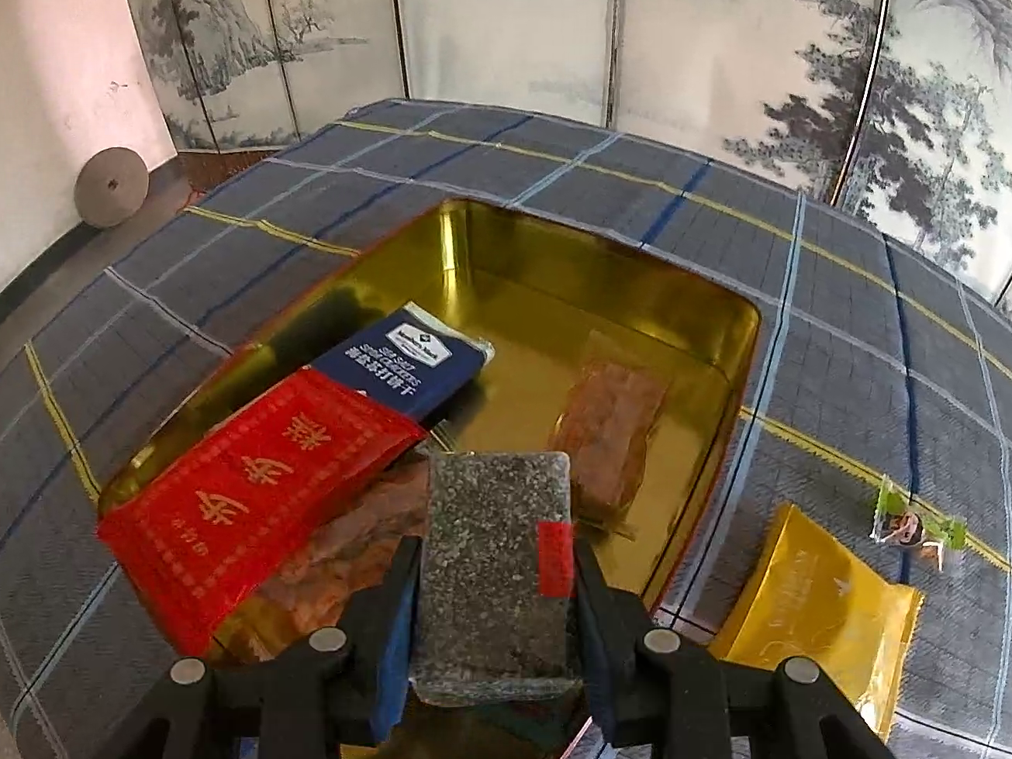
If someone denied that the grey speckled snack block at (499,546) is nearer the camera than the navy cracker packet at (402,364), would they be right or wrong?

Wrong.

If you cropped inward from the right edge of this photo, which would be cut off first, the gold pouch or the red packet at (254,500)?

The gold pouch.

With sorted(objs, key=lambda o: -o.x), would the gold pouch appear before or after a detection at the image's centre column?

Before.

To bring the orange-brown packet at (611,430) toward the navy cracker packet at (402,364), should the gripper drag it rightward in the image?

No.

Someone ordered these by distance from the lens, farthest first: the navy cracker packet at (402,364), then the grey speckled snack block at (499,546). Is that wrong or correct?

Correct.

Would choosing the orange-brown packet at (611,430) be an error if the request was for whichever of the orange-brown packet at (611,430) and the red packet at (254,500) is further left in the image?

Yes.

